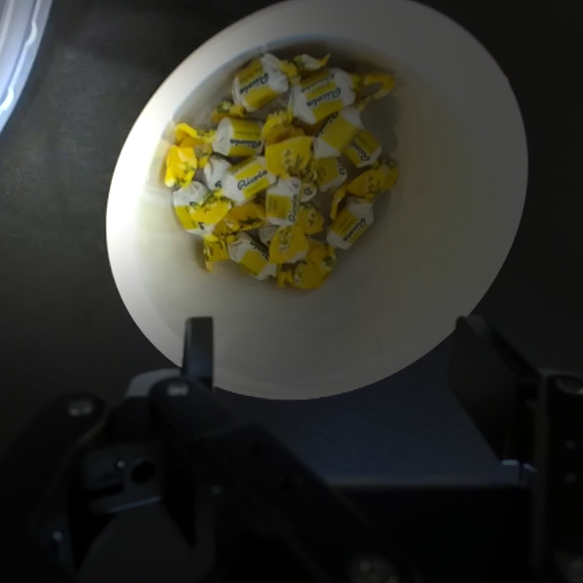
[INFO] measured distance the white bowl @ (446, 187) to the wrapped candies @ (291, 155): 2.7 in
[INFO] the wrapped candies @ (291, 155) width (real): 4.1 in
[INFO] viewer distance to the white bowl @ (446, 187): 10.3 in
